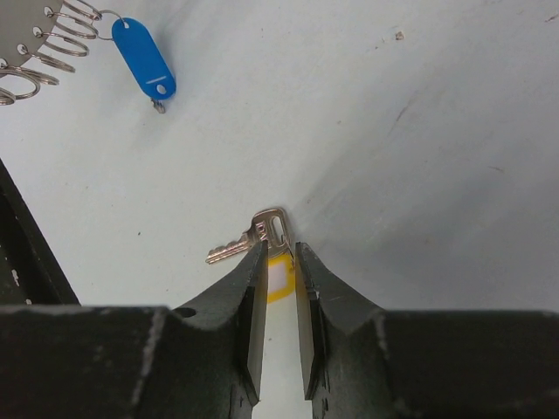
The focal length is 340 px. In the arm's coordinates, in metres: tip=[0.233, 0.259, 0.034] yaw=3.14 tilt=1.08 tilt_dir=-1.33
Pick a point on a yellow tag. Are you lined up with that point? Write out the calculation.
Yellow tag: pixel (280, 266)
Where the gripper would land, going straight down: (300, 251)
Error right in the image ≈ -0.010 m
Error up in the image ≈ -0.007 m
Image right, in the arm's axes = (cos(yaw), sin(yaw)) = (cos(3.14), sin(3.14)) = (-1.000, 0.002)
Image up, in the arm's axes = (-sin(yaw), cos(yaw)) = (-0.002, -1.000)
Move = error right × image right + error up × image up = -0.010 × (-1.000, 0.002) + (-0.007) × (-0.002, -1.000) = (0.010, 0.007) m
Goal = tip + move = (0.233, 0.259) + (0.010, 0.007) = (0.243, 0.266) m
Distance to move = √(0.010² + 0.007²) = 0.012 m
Lined up (within 0.02 m)? 0.012 < 0.02, so yes
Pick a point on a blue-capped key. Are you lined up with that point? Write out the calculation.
Blue-capped key: pixel (134, 43)
Where the gripper would land, going straight down: (300, 251)
Error right in the image ≈ -0.089 m
Error up in the image ≈ 0.121 m
Image right, in the arm's axes = (cos(yaw), sin(yaw)) = (cos(3.14), sin(3.14)) = (-1.000, 0.002)
Image up, in the arm's axes = (-sin(yaw), cos(yaw)) = (-0.002, -1.000)
Move = error right × image right + error up × image up = -0.089 × (-1.000, 0.002) + 0.121 × (-0.002, -1.000) = (0.089, -0.121) m
Goal = tip + move = (0.233, 0.259) + (0.089, -0.121) = (0.322, 0.138) m
Distance to move = √(0.089² + (-0.121)²) = 0.150 m
Lined up (within 0.02 m)? 0.150 ≥ 0.02, so no
